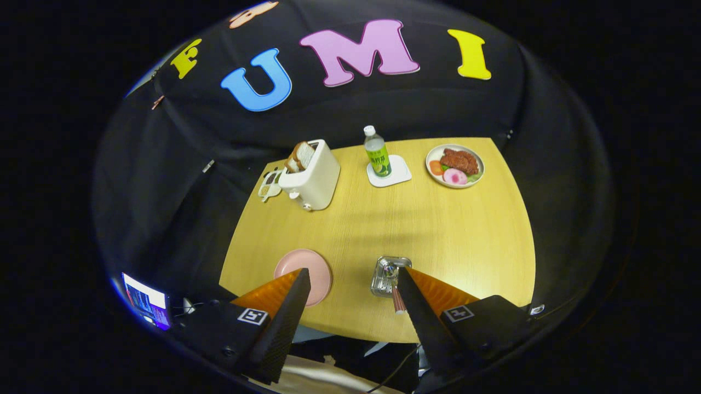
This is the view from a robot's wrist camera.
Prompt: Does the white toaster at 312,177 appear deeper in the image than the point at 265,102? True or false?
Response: False.

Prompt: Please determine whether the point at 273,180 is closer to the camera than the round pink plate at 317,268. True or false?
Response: False.

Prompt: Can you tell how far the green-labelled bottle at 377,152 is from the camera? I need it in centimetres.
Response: 48.9 centimetres.

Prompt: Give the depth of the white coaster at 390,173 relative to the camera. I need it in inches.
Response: 22.7 inches.

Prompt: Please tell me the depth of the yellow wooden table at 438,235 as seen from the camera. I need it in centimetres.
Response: 42.7 centimetres.

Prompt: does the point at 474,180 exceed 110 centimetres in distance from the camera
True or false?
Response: False.

